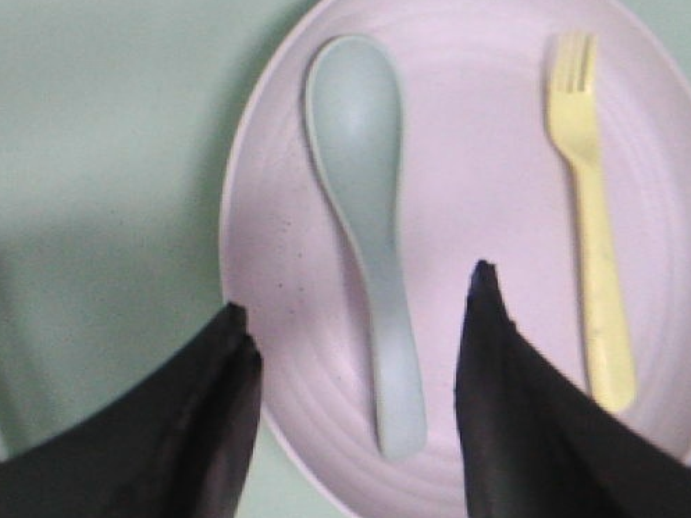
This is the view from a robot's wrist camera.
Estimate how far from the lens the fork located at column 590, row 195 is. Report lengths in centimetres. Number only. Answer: 28.6
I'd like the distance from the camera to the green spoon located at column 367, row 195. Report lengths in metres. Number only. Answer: 0.244
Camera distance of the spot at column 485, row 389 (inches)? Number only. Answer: 4.4
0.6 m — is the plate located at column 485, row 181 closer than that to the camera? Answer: Yes.
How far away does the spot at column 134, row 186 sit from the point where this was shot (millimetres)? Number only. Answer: 221
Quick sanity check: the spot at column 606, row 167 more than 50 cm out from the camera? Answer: No.
